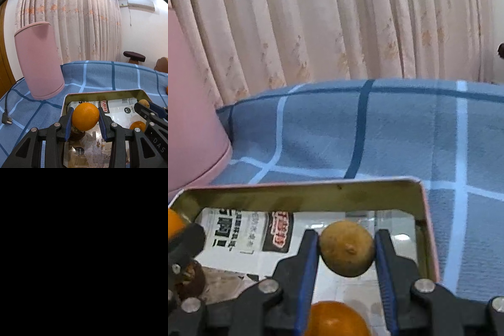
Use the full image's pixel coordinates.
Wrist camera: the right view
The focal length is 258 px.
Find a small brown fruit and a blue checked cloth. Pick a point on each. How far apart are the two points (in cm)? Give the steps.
Small brown fruit: pixel (346, 249), depth ≈ 10.7 cm
Blue checked cloth: pixel (478, 146), depth ≈ 22.1 cm
Gap in the image plane ≈ 14.0 cm
Depth gap = 22.1 - 10.7 = 11.4 cm
Total distance = √(gap in the image plane² + depth gap²) = √(14.0² + 11.4²) = 18.1 cm
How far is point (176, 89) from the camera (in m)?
0.232
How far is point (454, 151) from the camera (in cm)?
23.1
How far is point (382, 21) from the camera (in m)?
1.099
